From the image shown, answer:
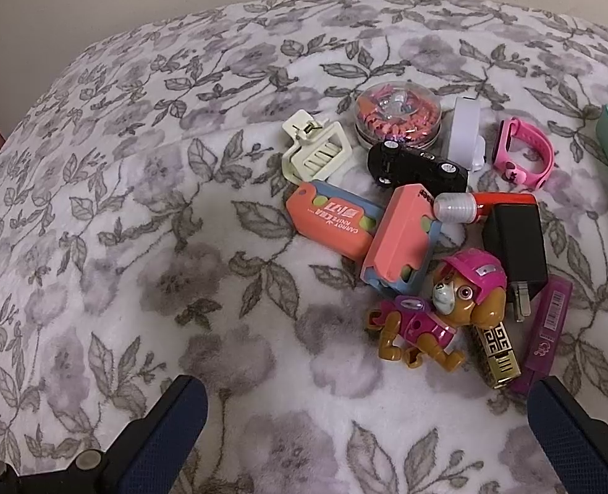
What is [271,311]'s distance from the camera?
0.24 metres

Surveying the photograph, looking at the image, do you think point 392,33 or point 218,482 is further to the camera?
point 392,33

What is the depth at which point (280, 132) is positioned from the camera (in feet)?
1.07

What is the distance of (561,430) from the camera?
0.07m

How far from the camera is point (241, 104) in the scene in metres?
0.37

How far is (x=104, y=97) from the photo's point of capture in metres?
0.47

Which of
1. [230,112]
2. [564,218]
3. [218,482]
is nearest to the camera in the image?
[218,482]

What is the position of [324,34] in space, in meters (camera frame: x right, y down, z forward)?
(0.016, -0.258, 0.412)

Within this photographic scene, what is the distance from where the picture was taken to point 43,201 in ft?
1.25

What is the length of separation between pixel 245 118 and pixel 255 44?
0.15 m

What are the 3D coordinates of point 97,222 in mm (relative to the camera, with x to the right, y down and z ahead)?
(-203, -26, 331)

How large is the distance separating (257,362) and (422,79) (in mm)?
294

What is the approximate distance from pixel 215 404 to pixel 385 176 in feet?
0.64

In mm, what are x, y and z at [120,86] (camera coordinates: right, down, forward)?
(-277, -235, 477)

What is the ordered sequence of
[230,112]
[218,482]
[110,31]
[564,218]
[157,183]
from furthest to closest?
[110,31] > [230,112] > [157,183] > [564,218] > [218,482]

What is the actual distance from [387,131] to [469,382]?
18.4cm

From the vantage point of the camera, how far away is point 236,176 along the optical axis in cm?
31.3

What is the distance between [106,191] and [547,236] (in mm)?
395

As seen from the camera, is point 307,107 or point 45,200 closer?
point 307,107

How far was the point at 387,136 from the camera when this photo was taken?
0.27 meters

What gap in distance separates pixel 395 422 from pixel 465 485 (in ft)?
0.18

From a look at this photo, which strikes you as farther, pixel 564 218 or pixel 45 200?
pixel 45 200

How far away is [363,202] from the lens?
25.0 cm
